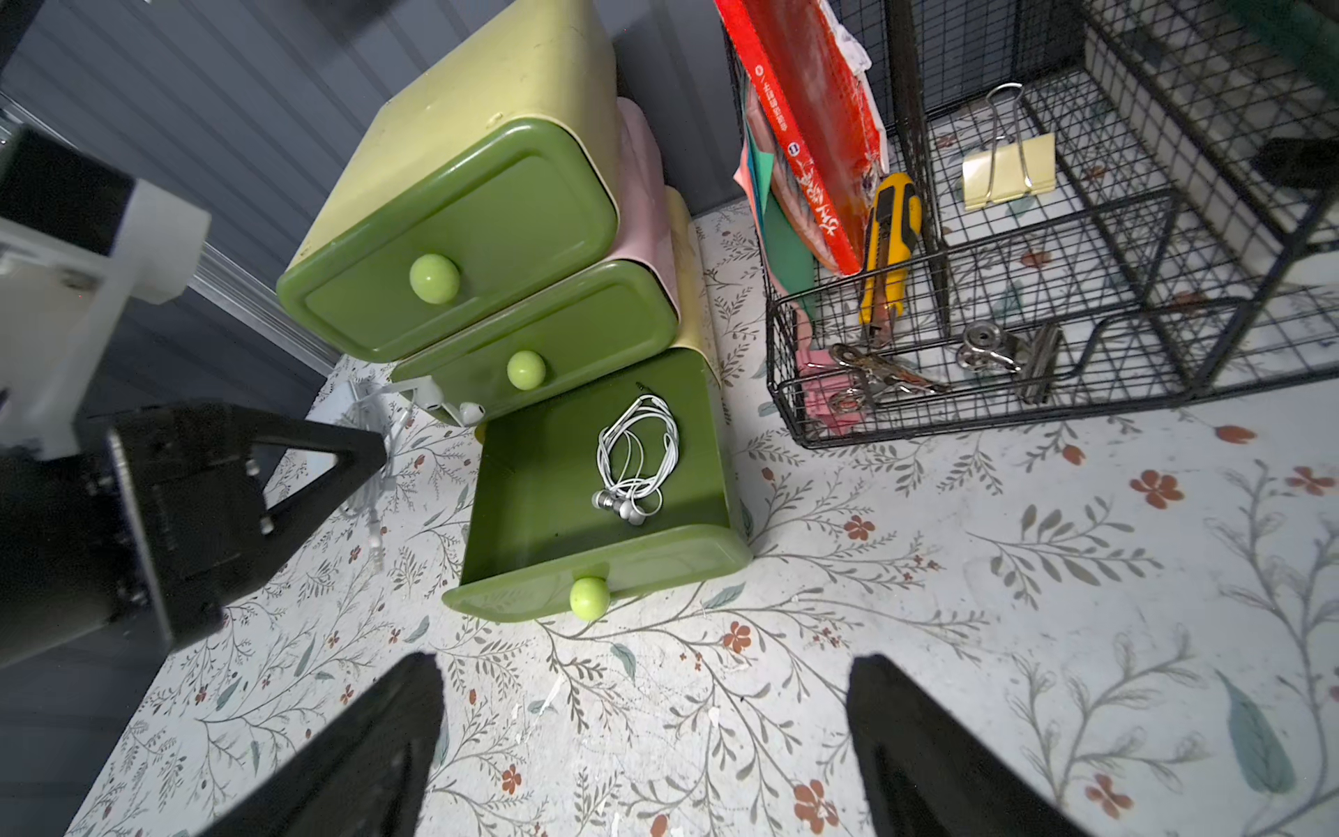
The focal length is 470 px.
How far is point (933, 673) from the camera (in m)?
0.222
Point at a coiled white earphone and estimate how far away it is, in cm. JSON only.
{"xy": [625, 489], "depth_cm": 34.7}
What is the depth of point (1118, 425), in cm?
23.8
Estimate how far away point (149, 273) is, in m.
0.153
